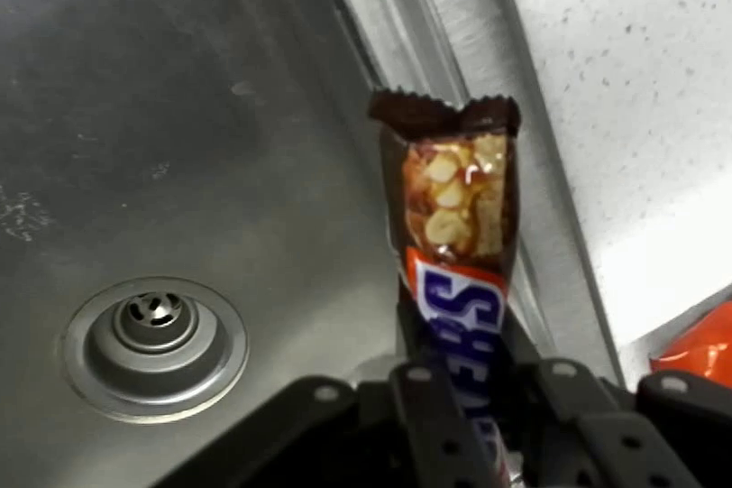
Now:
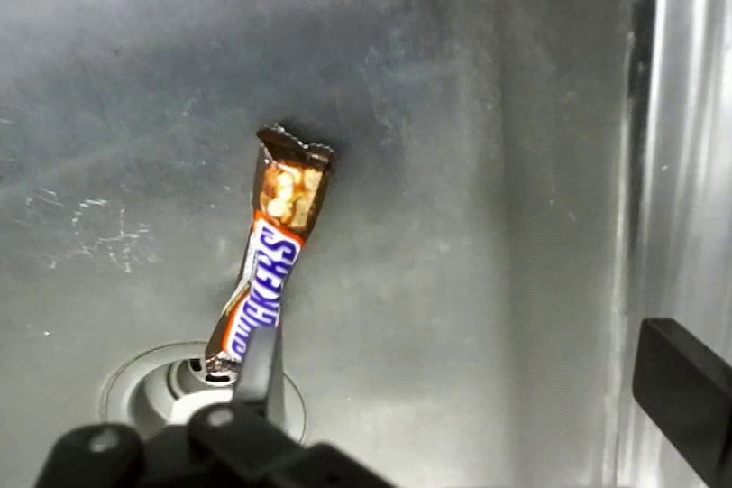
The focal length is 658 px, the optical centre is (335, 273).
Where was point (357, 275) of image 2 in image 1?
[227, 175]
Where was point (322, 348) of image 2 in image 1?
[226, 251]
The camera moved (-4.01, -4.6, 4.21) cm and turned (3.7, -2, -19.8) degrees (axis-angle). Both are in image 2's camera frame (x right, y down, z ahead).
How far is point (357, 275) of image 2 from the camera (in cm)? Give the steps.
In image 1: (227, 175)
Lens distortion: small
With the camera's turn undone = (227, 175) rotated by (-3.7, 2, 19.8) degrees = (283, 191)
Disparity in y = 191 - 275 = -84 px
Pixels from centre = 191 - 273 = -82 px
Depth = (focal length × move down - pixels from centre × move ahead) / disparity = (658 × (-4.6) - (-82) × 4.21) / (-84) = (-3026.8 - (-345.22)) / (-84) = -2681.58 / (-84) = 31.9 cm
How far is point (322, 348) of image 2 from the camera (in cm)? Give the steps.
In image 1: (226, 251)
Lens distortion: small
With the camera's turn undone = (226, 251) rotated by (-3.7, 2, 19.8) degrees = (256, 261)
Disparity in y = 261 - 348 = -87 px
Pixels from centre = 261 - 273 = -12 px
Depth = (focal length × move down - pixels from centre × move ahead) / disparity = (658 × (-4.6) - (-12) × 4.21) / (-87) = (-3026.8 - (-50.52)) / (-87) = -2976.28 / (-87) = 34.2 cm
